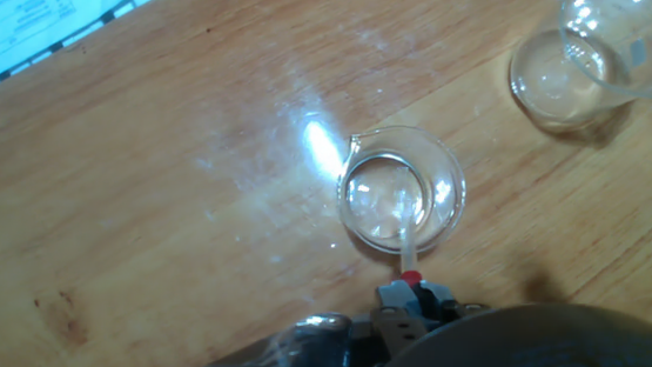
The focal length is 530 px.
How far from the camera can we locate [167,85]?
15.57 inches

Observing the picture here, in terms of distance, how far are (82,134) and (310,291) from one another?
204 mm

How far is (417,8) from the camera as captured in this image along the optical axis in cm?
39.7

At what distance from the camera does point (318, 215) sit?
1.261ft

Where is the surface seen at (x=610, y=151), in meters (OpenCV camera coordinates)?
(0.204, -0.023, 0.385)

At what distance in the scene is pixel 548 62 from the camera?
0.388m

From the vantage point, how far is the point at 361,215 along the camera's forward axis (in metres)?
0.377

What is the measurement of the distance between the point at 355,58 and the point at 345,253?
144 mm

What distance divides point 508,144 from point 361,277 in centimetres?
14.3

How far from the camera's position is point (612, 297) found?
376 millimetres

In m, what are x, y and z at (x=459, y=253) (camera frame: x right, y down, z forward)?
(0.095, 0.050, 0.381)

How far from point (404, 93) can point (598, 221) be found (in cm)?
16.4

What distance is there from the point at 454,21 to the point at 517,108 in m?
0.079

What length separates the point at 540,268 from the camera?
1.242ft

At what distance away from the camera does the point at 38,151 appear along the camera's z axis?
0.392 m

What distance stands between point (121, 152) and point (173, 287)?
0.349 feet

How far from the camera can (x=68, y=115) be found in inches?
15.52

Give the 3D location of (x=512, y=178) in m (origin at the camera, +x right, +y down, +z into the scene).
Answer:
(0.134, -0.004, 0.385)
